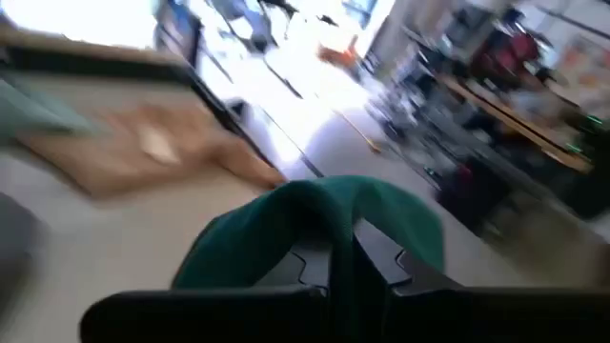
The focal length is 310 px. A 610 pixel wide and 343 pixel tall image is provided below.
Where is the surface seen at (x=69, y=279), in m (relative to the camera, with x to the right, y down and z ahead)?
(-0.216, 0.096, 0.275)

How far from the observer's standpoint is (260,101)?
9.737 feet

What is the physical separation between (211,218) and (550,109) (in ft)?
12.25

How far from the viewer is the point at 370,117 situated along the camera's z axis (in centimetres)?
389.8

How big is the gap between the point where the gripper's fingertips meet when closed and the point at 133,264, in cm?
28.5

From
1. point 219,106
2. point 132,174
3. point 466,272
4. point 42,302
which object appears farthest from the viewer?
point 466,272

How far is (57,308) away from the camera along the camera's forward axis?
0.839ft

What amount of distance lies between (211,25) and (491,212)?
3.37 m

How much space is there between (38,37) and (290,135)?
7.147 ft

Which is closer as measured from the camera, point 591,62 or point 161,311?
point 161,311

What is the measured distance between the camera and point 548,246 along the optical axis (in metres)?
3.09

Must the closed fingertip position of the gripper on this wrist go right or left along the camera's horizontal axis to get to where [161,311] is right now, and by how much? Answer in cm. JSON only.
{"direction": "left", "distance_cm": 2.8}

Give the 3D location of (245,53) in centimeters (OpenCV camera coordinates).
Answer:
(-75.9, -140.9, 366.2)

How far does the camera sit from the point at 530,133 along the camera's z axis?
2474 mm

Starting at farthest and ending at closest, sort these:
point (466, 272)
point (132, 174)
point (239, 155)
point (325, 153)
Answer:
point (325, 153) → point (466, 272) → point (239, 155) → point (132, 174)

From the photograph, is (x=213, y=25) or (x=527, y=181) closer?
(x=527, y=181)

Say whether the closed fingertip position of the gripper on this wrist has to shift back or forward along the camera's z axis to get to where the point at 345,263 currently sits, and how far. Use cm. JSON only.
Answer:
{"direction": "back", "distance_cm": 2.7}

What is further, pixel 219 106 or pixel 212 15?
pixel 212 15

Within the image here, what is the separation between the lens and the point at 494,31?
3.26 m

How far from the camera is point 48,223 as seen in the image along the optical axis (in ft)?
1.00

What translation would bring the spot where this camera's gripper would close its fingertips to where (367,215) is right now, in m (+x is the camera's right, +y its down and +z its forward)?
(0.010, -0.003, 0.003)

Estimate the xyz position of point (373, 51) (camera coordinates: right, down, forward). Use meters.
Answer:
(0.862, -1.644, 4.206)

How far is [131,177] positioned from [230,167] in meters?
0.14

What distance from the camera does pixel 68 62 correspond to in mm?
508

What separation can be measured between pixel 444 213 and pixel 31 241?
9.267 feet

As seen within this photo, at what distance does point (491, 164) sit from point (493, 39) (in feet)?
5.29

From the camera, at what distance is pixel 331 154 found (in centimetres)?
271.4
